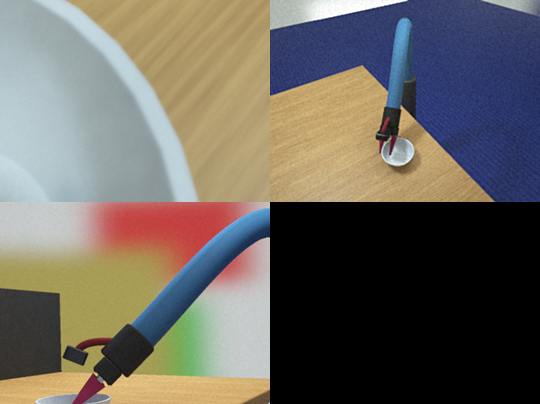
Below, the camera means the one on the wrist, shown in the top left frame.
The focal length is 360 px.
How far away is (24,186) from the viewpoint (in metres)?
0.091

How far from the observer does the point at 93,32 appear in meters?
0.063

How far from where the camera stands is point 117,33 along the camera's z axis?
0.114 meters

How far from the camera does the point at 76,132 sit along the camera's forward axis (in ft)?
0.266

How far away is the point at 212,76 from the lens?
0.349 ft

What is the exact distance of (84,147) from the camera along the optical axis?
80mm

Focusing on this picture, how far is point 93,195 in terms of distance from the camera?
79 mm

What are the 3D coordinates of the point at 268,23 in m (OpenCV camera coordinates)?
(0.042, -0.025, 0.113)

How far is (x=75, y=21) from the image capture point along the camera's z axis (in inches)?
2.53

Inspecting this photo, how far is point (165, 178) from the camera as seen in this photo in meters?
0.054
